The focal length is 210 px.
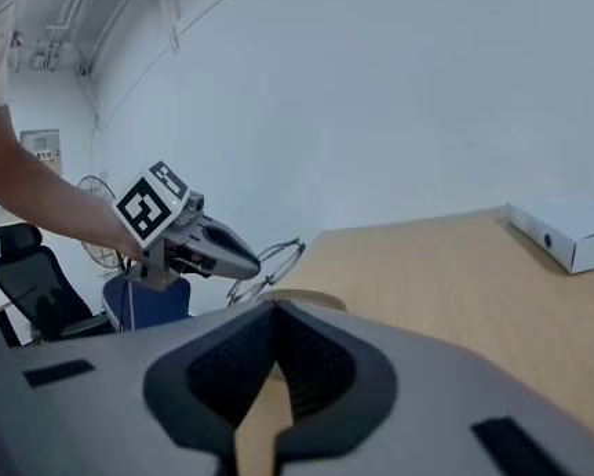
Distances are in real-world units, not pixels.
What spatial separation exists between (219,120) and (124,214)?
37.22 inches

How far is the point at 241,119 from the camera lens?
862 mm

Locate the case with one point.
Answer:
(306,298)

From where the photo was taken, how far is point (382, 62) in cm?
56.5

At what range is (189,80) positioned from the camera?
0.90 meters

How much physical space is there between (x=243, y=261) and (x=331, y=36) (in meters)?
0.89

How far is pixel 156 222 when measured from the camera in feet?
0.65

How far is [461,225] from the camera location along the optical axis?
1.824ft

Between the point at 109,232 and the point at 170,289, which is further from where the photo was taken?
the point at 170,289

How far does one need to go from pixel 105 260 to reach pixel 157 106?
165.5 cm

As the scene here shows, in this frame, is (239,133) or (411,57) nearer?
(411,57)

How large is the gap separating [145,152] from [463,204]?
76.07 inches

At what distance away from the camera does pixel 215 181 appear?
1050 millimetres

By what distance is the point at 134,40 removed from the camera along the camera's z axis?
965mm

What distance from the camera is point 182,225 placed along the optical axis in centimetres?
22.8

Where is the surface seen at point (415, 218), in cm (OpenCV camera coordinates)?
(44.4, -6.1, 72.8)

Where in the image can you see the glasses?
(268, 262)

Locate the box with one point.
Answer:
[591,233]

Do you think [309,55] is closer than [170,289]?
Yes

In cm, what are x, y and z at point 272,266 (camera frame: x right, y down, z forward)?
(-12.7, 15.2, 108.2)
